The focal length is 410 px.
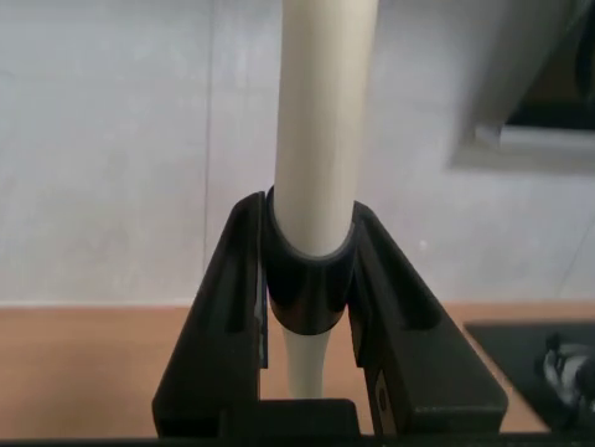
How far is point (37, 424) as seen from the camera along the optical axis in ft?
1.520

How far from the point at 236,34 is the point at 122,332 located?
1.591 feet

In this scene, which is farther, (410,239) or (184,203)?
(410,239)

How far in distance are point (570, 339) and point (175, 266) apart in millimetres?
767

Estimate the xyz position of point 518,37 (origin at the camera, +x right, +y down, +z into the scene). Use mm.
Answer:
(346, -291, 652)

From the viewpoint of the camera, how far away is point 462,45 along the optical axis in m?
0.643

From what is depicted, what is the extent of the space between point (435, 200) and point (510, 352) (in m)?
0.300

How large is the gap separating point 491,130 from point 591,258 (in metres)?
0.505

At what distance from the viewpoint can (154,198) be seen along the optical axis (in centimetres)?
65.0

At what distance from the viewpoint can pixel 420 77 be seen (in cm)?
65.2

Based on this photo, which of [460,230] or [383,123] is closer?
[383,123]

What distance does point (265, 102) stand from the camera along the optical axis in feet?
2.028

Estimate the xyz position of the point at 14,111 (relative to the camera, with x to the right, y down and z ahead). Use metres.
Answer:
(-0.404, -0.160, 0.546)

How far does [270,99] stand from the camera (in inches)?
24.34

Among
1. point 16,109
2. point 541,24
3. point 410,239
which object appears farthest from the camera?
point 410,239

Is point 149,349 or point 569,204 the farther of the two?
point 569,204

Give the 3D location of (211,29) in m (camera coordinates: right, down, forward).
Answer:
(-0.121, -0.271, 0.557)

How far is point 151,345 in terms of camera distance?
612 mm

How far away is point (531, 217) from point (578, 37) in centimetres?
37.4

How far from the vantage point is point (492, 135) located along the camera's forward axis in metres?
0.621

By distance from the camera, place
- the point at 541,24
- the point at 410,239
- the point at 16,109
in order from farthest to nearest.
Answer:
the point at 410,239
the point at 541,24
the point at 16,109

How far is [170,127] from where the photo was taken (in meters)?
0.604

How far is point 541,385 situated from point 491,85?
49.0 centimetres
